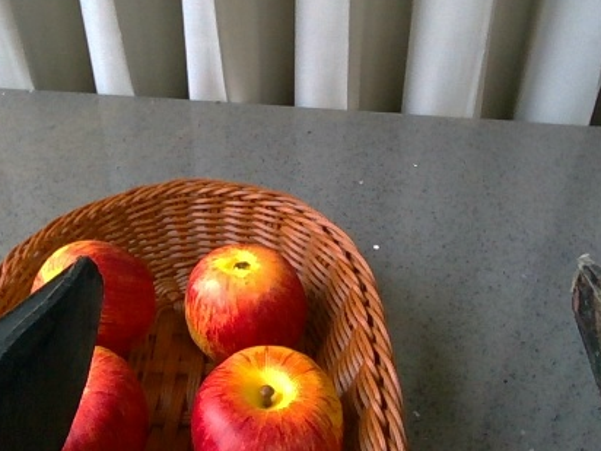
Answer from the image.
Query: How far ahead, along the approach direction, is the apple at (266, 421) from the gripper fingers, in cm?
Result: 8.3
Query: Could you work out how far sideways the hand must move to line up with the apple at (266, 421), in cm?
Result: left: 1.4
Query: Current distance from fingertips to the wicker basket at (171, 221), in cm?
Result: 33.7
Query: Relative to the claw's center line in the wrist camera, how far up or down is the apple at (266, 421), in cm?
Result: down: 15.5
